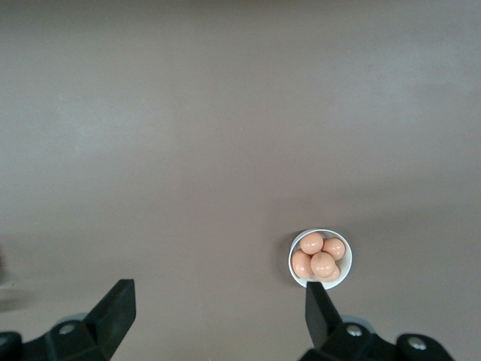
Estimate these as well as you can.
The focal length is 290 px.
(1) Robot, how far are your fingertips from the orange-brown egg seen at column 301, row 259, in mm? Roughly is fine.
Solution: Around 397 millimeters, I'd say.
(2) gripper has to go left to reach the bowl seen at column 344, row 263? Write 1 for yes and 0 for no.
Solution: 0
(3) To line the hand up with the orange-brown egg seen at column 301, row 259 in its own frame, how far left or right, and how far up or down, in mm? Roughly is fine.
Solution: Move the gripper 123 millimeters to the right and 126 millimeters down.
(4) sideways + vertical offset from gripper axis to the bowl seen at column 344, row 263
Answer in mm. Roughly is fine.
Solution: To center the bowl seen at column 344, row 263 on the tool axis, the gripper moves 203 millimeters to the right and 134 millimeters down.
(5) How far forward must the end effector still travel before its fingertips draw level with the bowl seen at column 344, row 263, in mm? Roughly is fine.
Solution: Estimated 357 millimeters.
